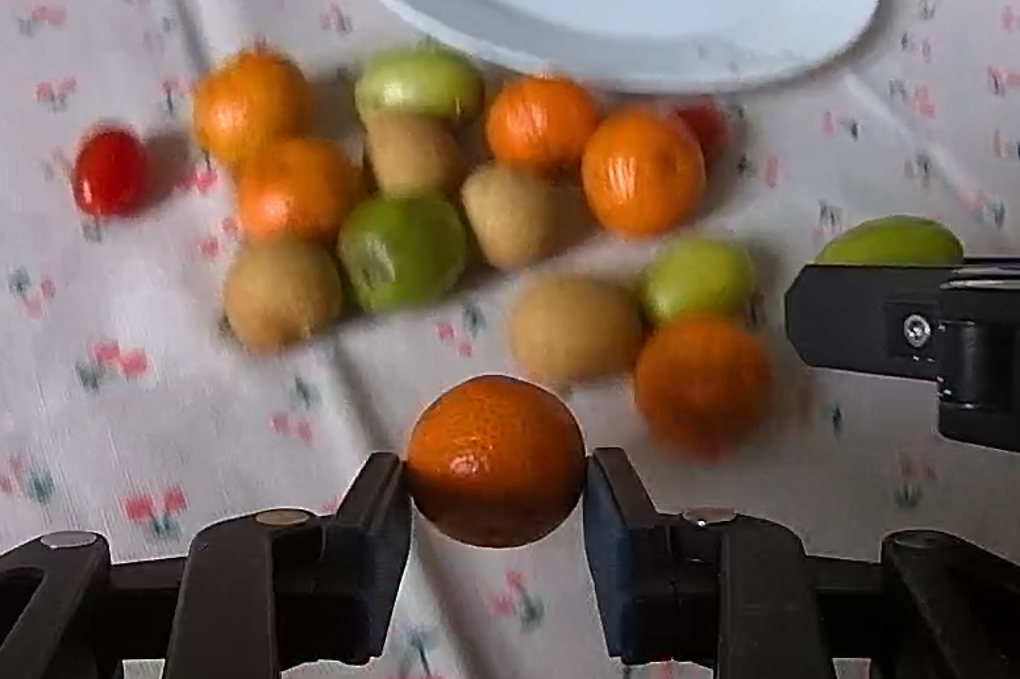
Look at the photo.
The camera's distance to the small orange fruit located at (491, 454) comes out to 6 in.
The straight-line distance between the small orange fruit located at (491, 454) and the green fruit located at (404, 246) is 4 in.
